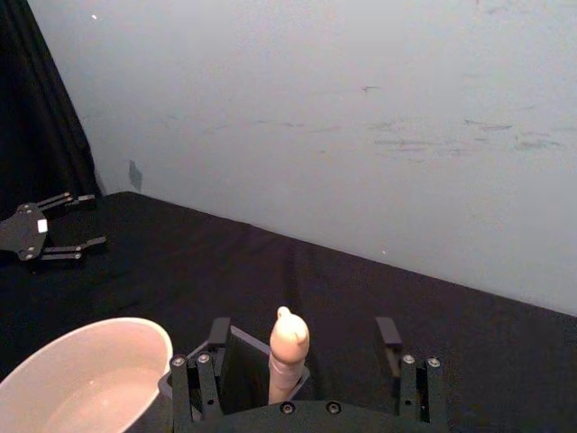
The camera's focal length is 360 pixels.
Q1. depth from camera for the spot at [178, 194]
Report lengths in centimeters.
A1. Approximately 72.8 centimeters

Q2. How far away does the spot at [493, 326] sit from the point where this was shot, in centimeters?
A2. Approximately 33.9 centimeters

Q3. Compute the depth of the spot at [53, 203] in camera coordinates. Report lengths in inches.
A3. Approximately 15.7 inches

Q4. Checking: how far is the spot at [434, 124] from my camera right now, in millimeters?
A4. Approximately 355 millimeters

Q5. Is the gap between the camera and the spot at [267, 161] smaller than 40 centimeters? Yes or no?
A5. No

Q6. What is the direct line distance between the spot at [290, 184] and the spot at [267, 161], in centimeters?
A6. Approximately 5.1 centimeters

